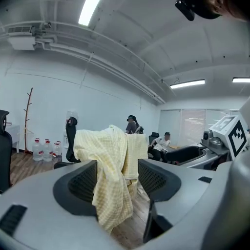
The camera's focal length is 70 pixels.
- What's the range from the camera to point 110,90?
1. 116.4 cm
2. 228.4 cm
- 2.
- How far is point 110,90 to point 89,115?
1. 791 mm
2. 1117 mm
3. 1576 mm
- 2.
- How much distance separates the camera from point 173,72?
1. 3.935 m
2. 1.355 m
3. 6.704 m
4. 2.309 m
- 4.
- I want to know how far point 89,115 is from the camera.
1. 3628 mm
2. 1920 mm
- 2.
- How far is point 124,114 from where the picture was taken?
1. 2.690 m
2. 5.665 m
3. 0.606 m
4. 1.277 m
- 1.
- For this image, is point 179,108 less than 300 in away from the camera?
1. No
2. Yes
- 2.
